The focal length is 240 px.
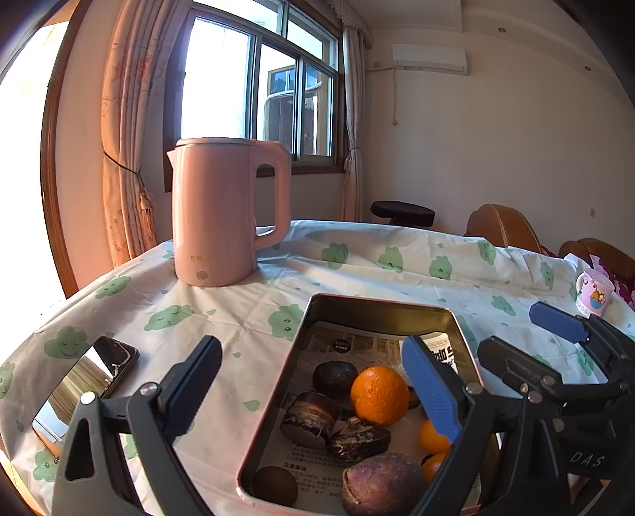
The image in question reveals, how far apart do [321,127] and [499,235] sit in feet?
5.73

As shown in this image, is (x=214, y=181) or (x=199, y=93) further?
(x=199, y=93)

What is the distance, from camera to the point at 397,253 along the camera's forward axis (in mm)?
397

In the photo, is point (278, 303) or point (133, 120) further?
point (133, 120)

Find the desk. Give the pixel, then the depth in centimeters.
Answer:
(357, 258), 39.3 centimeters

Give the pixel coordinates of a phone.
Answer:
(81, 387)

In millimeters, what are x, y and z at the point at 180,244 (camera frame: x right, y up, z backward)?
(-189, 40, -317)

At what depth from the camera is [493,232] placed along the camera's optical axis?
3.930 feet

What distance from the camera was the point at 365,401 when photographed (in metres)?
0.14

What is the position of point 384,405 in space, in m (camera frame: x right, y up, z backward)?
(0.048, -0.086, -0.135)

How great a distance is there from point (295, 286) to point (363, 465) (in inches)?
10.38

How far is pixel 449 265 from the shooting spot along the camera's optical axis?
14.84 inches

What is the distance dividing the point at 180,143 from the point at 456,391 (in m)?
0.37

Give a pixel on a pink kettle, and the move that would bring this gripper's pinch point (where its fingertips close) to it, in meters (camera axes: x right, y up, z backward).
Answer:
(222, 210), offset (-0.120, 0.118, -0.178)

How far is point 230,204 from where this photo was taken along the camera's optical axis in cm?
31.3

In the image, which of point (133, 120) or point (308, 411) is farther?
point (133, 120)

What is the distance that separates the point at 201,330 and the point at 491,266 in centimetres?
48.4

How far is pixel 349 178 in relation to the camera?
7.334 ft

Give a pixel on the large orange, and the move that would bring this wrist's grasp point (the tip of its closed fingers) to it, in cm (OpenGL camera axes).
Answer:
(379, 395), offset (4.5, -4.6, -0.8)

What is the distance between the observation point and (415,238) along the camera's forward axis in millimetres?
410

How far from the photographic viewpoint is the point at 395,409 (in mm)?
135

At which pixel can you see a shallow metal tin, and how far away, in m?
[381,310], 0.239 m
